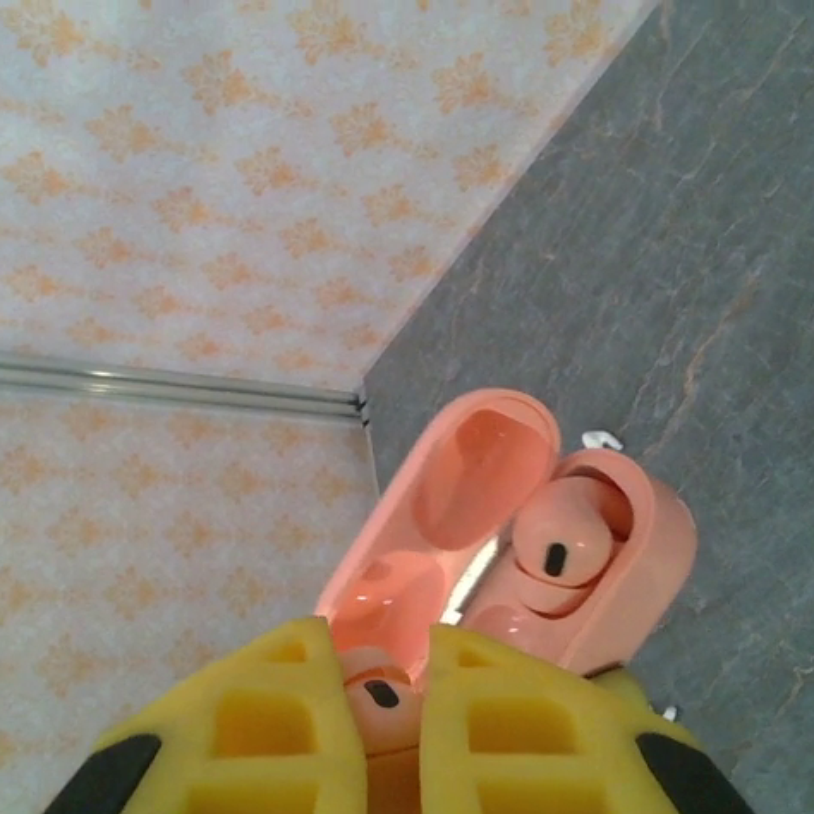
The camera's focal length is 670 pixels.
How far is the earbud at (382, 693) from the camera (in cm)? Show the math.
Physical size ≈ 1.2 cm
Edges: (369, 648), (399, 748)
Size in pixels = sqrt((399 - 369)^2 + (748 - 648)^2) = 104 px
Depth = focal length * physical size / size in pixels = 670 * 1.2 / 104 = 7.7 cm
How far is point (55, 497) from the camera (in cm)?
75.3
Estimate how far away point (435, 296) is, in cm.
76.1
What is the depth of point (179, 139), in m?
0.57
